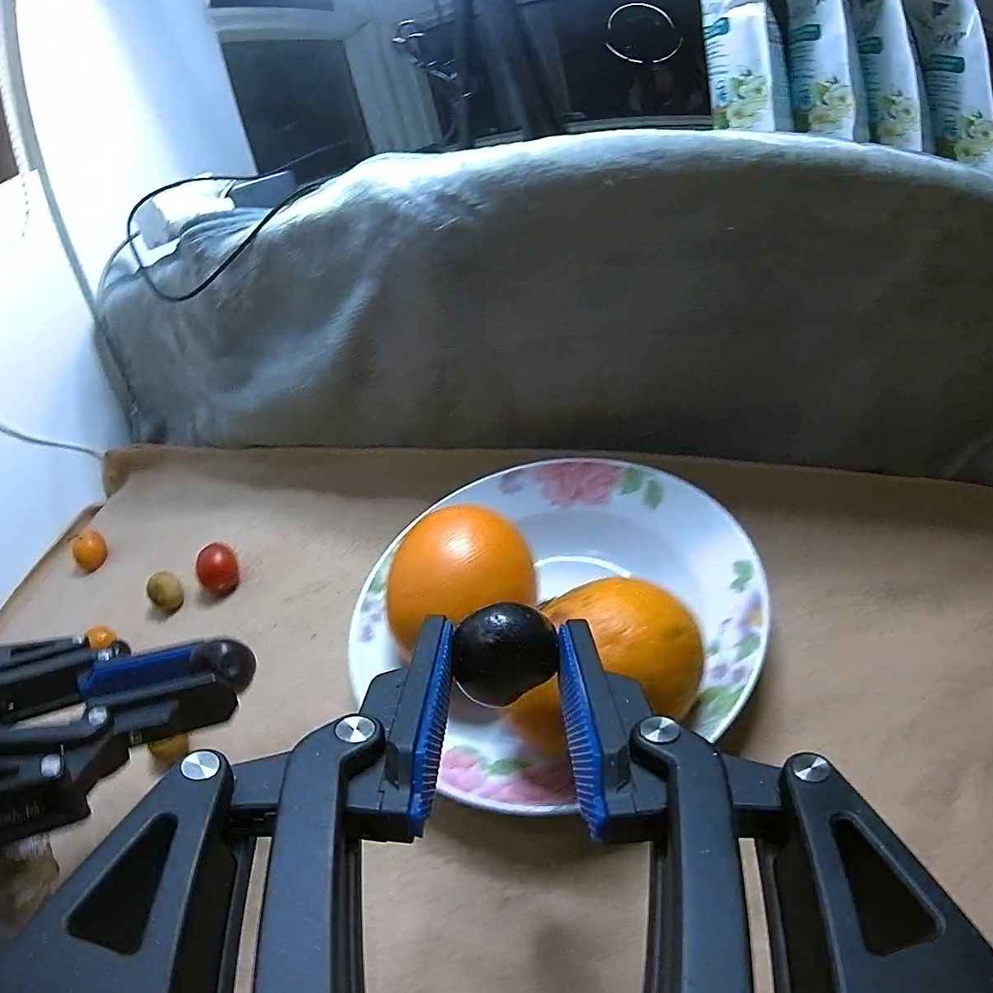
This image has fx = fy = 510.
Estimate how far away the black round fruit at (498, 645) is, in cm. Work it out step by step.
Actual size ≈ 2.3 cm
Opposite edges: (475, 611), (529, 691)
Size in the image = √((529 − 475)² + (691 − 611)²) = 97 px
Depth = focal length × actual size / size in the image = 510 × 2.3 / 97 = 12.1 cm
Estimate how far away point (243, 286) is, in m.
0.293
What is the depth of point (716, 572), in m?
0.206
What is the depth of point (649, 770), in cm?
7.4
